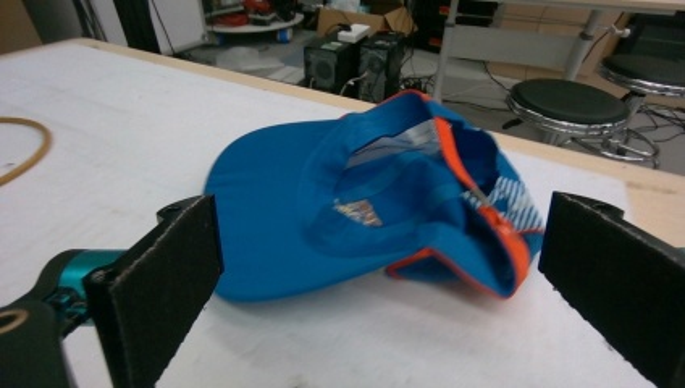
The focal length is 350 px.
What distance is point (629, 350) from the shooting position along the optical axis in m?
0.069

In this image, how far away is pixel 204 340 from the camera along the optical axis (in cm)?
18.6

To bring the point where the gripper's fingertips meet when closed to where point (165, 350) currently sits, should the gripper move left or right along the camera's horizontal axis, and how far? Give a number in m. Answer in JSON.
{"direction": "left", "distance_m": 0.042}

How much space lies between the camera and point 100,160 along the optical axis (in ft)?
1.031

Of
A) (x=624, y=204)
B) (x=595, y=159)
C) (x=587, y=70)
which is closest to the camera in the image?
(x=624, y=204)

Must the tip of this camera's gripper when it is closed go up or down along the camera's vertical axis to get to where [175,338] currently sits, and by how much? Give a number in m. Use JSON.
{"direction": "down", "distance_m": 0.022}

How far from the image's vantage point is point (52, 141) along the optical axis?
1.110ft

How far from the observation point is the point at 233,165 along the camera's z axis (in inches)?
10.38

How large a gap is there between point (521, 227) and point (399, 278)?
0.093m

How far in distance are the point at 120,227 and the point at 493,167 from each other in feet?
0.929

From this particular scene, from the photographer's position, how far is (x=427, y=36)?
267.9 centimetres

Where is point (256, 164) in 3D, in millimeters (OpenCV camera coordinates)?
(-66, -22, 268)

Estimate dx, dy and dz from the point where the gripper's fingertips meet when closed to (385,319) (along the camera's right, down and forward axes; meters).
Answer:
(0.015, 0.064, 0.085)

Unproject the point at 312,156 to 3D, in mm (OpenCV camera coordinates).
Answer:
(-24, -30, 280)

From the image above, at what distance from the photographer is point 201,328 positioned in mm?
191

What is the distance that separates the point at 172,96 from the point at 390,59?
1.446 meters

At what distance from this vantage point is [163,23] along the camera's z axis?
6.842 feet

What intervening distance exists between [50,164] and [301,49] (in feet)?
8.549

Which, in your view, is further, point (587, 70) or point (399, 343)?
point (587, 70)

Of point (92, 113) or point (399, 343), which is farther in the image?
point (92, 113)

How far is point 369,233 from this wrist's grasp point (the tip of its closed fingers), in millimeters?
115

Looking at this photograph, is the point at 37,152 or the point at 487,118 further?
the point at 487,118

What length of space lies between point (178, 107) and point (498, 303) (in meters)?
0.379

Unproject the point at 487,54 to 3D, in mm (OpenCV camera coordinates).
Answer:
(690, -664, 1667)

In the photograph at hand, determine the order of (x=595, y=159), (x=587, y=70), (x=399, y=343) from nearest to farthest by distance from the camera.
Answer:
(x=399, y=343), (x=595, y=159), (x=587, y=70)

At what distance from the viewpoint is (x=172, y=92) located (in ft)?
1.424

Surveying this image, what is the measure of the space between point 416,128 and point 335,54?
133.3cm
